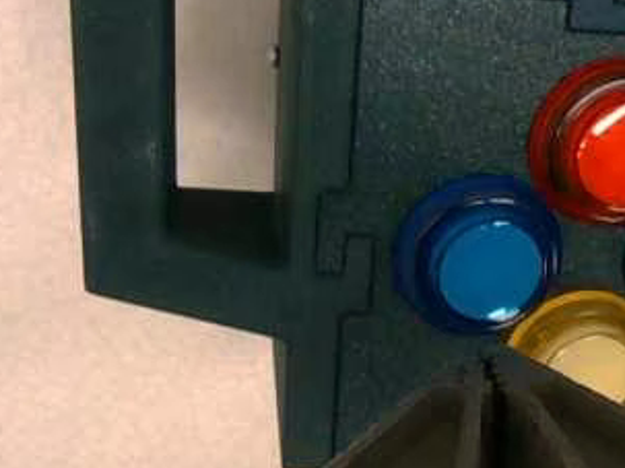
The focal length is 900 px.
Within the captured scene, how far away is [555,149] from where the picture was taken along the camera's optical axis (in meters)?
0.16

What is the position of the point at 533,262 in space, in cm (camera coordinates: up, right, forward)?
(-0.5, 4.1, 16.4)

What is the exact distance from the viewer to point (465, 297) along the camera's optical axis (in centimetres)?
16.5

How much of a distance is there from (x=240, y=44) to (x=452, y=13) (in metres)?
0.10

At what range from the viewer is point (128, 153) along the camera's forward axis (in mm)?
159

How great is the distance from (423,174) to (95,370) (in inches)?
5.73

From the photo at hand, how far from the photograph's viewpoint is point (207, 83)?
0.24 meters

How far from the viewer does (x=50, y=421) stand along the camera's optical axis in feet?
0.91

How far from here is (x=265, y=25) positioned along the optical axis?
23.7 centimetres

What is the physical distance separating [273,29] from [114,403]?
122mm

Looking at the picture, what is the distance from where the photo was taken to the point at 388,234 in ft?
0.55

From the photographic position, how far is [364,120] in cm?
16.0

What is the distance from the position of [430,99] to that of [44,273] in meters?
0.14

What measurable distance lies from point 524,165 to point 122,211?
0.07 metres

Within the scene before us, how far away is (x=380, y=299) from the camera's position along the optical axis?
0.17 m

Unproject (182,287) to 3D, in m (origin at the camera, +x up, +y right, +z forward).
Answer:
(-0.010, -0.023, 0.170)

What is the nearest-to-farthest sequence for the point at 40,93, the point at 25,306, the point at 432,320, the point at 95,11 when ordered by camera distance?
the point at 95,11 < the point at 432,320 < the point at 40,93 < the point at 25,306

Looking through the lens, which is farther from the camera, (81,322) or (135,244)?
(81,322)

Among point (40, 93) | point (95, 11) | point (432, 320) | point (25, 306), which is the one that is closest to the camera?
point (95, 11)

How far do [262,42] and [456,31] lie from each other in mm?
93

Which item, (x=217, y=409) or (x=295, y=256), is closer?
(x=295, y=256)

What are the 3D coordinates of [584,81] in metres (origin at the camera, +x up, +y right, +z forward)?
(0.028, 0.049, 0.157)

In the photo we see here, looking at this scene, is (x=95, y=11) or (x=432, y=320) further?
(x=432, y=320)
